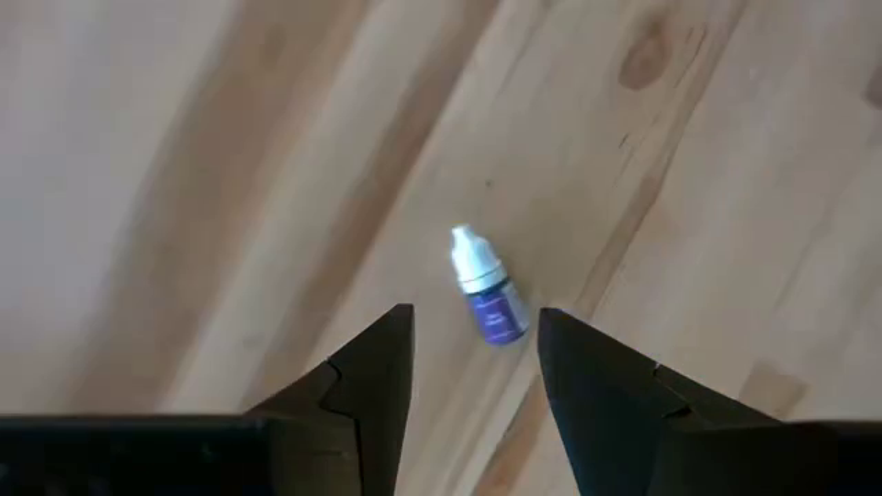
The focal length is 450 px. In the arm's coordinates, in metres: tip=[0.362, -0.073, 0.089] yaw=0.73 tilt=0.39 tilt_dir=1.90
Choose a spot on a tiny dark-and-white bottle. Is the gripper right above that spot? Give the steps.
Tiny dark-and-white bottle: at (485, 287)
Where the gripper would land: (438, 299)
Gap right in the image ≈ 0.017 m
Gap up in the image ≈ 0.005 m
Image right, in the arm's axes = (cos(yaw), sin(yaw)) = (cos(0.73), sin(0.73)) = (0.745, 0.667)
Image up, in the arm's axes = (-sin(yaw), cos(yaw)) = (-0.667, 0.745)
Move = gap right * image right + gap up * image up = 0.017 * (0.745, 0.667) + 0.005 * (-0.667, 0.745) = (0.009, 0.015) m
Target = tip + move = (0.362, -0.073) + (0.009, 0.015) = (0.371, -0.058) m
Distance to move = sqrt(0.009^2 + 0.015^2) = 0.017 m
Lined up (within 0.02 m)? 0.017 < 0.02, so yes
